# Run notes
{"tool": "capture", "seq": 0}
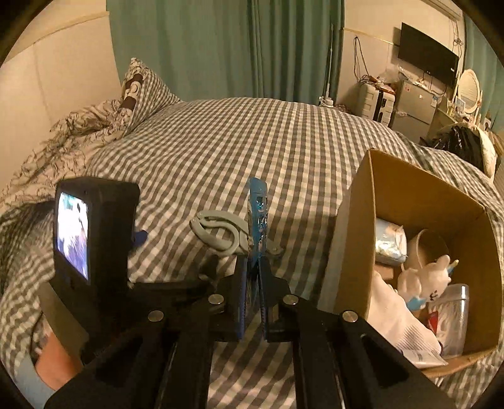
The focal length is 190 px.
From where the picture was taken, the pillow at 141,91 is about 0.42 m away.
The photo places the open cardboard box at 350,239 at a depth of 0.14 m.
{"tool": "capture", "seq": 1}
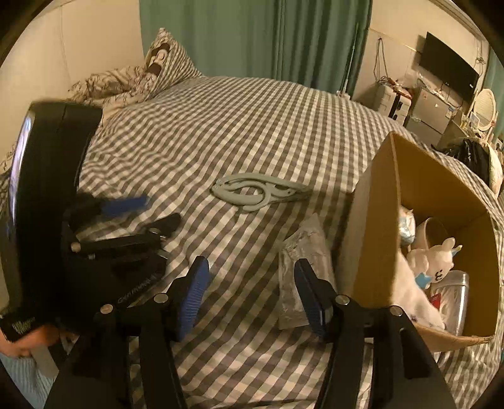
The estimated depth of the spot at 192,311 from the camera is 0.08 m.
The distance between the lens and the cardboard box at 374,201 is 0.14 m.
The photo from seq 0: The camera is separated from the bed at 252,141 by 0.36 m.
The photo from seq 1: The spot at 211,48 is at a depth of 0.86 m.
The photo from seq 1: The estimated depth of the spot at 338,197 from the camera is 0.25 m.
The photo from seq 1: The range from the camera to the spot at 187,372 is 0.13 m.
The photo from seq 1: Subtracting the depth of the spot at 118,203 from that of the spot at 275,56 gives 1.40 m.
